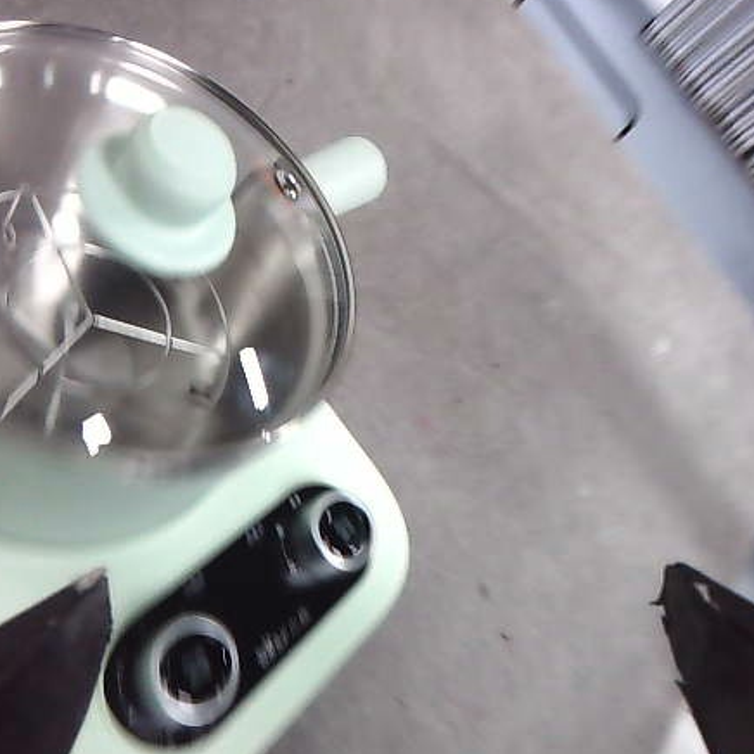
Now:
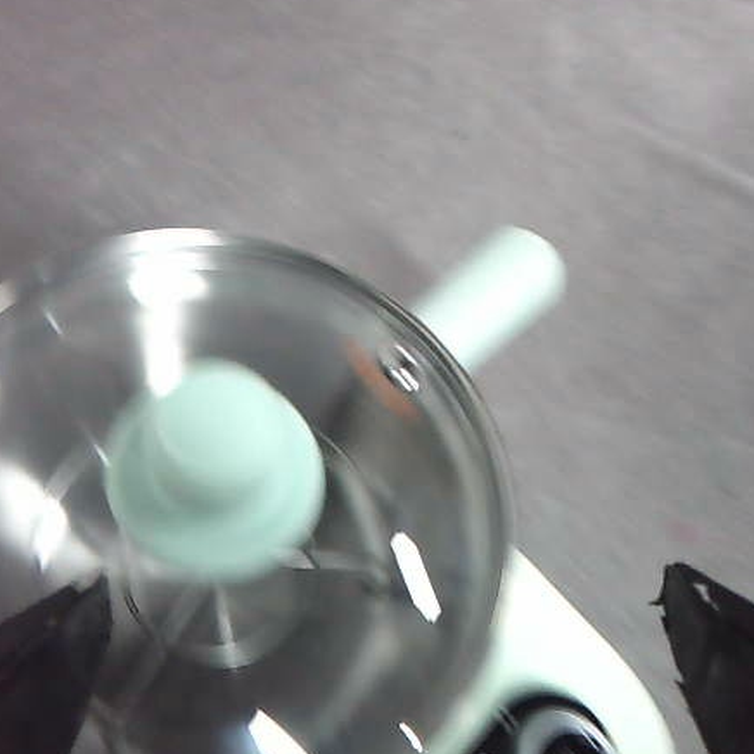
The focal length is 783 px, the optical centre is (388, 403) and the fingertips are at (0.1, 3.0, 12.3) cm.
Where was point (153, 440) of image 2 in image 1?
[146, 137]
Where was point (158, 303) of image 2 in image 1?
[124, 90]
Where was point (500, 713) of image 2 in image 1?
[288, 493]
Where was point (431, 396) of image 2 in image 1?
[304, 216]
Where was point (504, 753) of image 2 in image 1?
[289, 519]
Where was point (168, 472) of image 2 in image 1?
[151, 167]
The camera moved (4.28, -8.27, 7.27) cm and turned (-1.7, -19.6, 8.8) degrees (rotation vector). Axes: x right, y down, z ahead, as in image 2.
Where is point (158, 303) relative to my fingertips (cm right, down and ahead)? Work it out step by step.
Match in image 1: (124, 90)
Lens distortion: small
Without the rotation = (124, 90) rotated by (1.7, 19.6, -8.8) degrees = (355, 105)
Disparity in y = 105 - 303 = -198 px
Pixels from centre = 105 - 403 = -298 px
Depth = (focal length * move down - pixels from centre * move ahead) / disparity = (783 * (-8.27) - (-298) * 7.27) / (-198) = (-6475.41 - (-2166.46)) / (-198) = -4308.95 / (-198) = 21.8 cm
Right of the camera = (x - centre x) * depth / focal length = (158 - 388) * 21.8 / 783 = -6.4 cm
Down from the camera = (y - centre y) * depth / focal length = (303 - 403) * 21.8 / 783 = -2.8 cm
Offset = (right, down, depth) - fingertips = (-6.4, -2.8, 21.8) - (0.1, 3.0, 12.3) = (-6.5, -5.8, 9.5) cm
Between the fingers? no
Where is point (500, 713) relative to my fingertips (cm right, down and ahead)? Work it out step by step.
Match in image 1: (288, 493)
Lens distortion: small
Without the rotation = (288, 493) rotated by (1.7, 19.6, -8.8) degrees = (571, 464)
Disparity in y = 464 - 713 = -249 px
Pixels from centre = 464 - 403 = 61 px
Depth = (focal length * move down - pixels from centre * move ahead) / disparity = (783 * (-8.27) - 61 * 7.27) / (-249) = (-6475.41 - 443.47) / (-249) = -6918.88 / (-249) = 27.8 cm
Right of the camera = (x - centre x) * depth / focal length = (500 - 388) * 27.8 / 783 = 4.0 cm
Down from the camera = (y - centre y) * depth / focal length = (713 - 403) * 27.8 / 783 = 11.0 cm
Offset = (right, down, depth) - fingertips = (4.0, 11.0, 27.8) - (0.1, 3.0, 12.3) = (3.9, 8.0, 15.5) cm
Between the fingers? no
